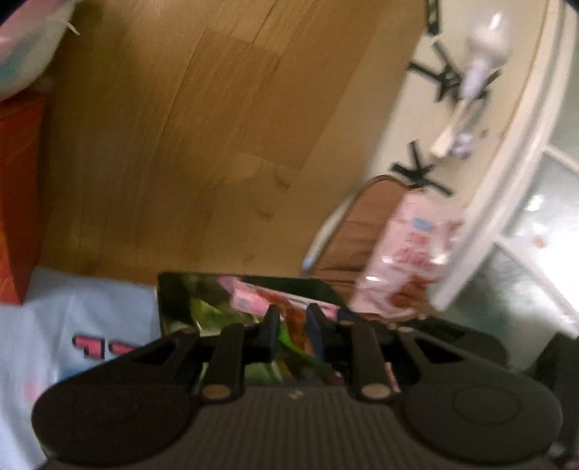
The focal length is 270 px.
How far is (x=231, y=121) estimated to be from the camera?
26.2 centimetres

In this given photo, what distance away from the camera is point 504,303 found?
19.26 inches

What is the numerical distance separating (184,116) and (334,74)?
0.575ft

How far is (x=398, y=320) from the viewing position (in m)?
0.464

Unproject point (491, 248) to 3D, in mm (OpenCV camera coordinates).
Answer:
(474, -1, 531)

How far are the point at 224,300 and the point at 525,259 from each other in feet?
2.050

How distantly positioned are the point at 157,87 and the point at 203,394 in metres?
0.275

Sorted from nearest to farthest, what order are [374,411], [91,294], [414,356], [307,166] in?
1. [374,411]
2. [414,356]
3. [91,294]
4. [307,166]

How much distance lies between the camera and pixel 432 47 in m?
0.293

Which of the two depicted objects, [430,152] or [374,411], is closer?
[374,411]

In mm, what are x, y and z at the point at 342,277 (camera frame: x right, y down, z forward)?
(84, 52, 489)

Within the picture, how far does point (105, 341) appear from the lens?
20.6 cm

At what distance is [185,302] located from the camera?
21.3 cm

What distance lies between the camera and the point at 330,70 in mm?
259

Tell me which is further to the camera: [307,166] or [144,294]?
[307,166]

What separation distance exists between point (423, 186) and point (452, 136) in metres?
0.120

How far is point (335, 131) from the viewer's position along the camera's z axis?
313 millimetres

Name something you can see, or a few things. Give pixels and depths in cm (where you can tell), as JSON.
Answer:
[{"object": "brown chair", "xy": [362, 231], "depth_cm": 44.1}, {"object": "packet", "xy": [295, 327]}, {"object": "wooden panel", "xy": [181, 145], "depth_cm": 25.8}, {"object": "open black box", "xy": [174, 300], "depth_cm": 20.8}, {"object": "red gift bag", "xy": [18, 181]}]
